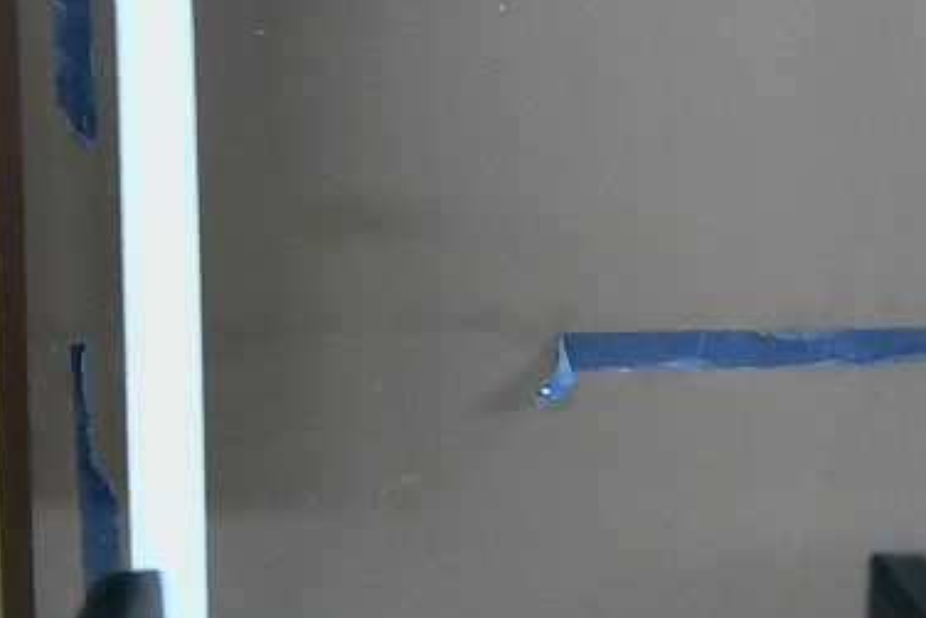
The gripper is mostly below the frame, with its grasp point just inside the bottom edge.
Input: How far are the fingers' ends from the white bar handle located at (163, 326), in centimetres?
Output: 6.2
